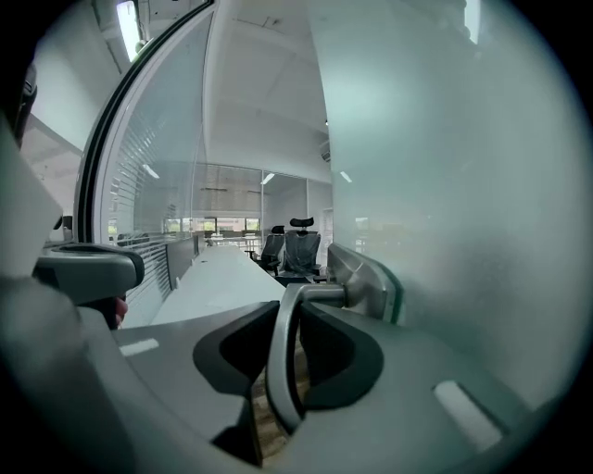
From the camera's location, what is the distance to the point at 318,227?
4.125 metres

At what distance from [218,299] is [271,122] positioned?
4.275 meters

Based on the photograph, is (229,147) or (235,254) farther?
(229,147)

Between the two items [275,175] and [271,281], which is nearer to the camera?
[271,281]

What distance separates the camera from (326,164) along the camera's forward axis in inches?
164.46

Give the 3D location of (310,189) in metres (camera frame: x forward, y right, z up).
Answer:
(3.941, 0.512, 1.360)

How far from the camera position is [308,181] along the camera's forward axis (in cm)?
387.3

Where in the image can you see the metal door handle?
[280,356]

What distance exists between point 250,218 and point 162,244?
2.867 meters

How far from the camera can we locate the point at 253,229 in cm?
338.5

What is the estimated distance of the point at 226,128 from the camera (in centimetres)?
273.1

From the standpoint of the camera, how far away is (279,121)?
3.260 metres

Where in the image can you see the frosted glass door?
(463, 186)

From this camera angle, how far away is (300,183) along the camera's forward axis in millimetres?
3820

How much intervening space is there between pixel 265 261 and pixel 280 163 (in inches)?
101.18

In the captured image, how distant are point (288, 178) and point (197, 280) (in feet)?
11.422

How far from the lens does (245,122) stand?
2.871 m

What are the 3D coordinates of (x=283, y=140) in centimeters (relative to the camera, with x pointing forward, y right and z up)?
(340.8, -27.7, 263.1)

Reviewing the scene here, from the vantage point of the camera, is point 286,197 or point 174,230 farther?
point 286,197
